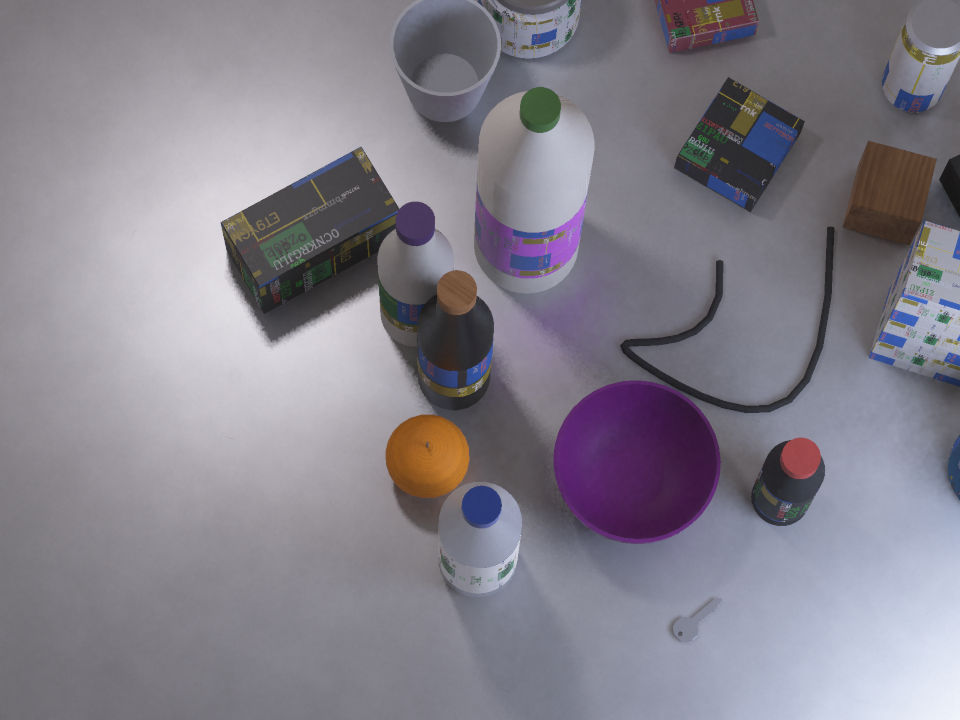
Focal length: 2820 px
Verify: width of the bowl located at [636, 462] > 0.06 m? -> yep
Tell me the actual length of the box located at [310, 229]. Give it in m. -> 0.14
Estimate depth: the bowl located at [636, 462]. Give it in m. -> 2.30
